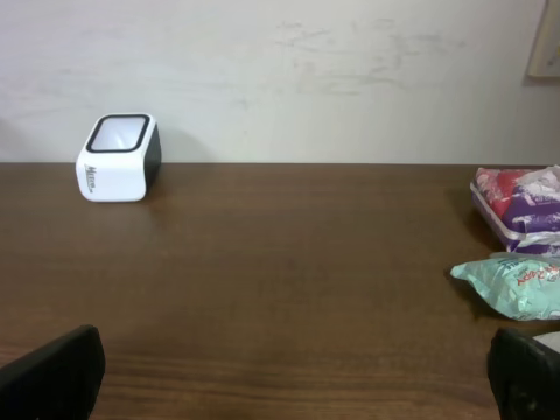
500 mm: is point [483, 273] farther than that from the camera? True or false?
False

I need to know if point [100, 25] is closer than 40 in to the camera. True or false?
True

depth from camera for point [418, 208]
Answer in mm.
Looks like 502 mm.

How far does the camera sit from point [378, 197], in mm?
Maybe 530 mm.

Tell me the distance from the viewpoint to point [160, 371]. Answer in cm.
Close to 29.0 cm.

